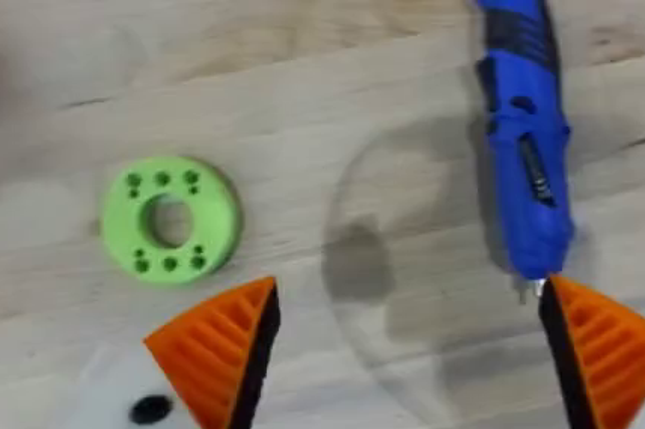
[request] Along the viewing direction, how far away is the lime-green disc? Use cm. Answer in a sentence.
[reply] That's 37.0 cm.
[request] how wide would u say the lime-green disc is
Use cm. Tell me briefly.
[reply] Looks like 9.1 cm.
